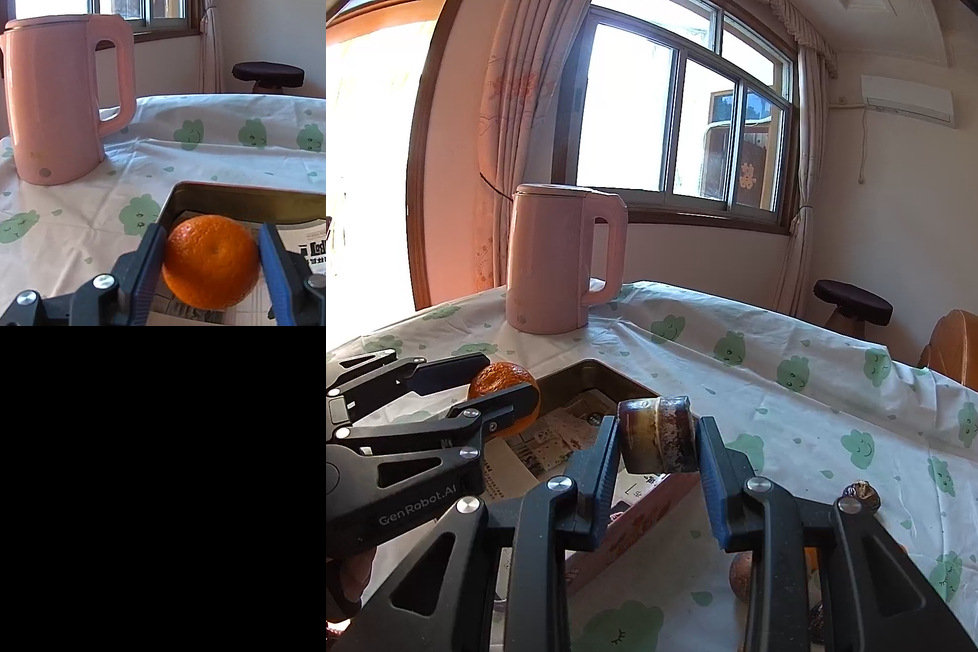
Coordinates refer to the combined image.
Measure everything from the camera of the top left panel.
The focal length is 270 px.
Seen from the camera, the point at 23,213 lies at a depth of 289 millimeters.
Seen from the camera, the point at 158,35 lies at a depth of 1684 millimeters.
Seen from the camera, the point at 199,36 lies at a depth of 2181 millimeters.
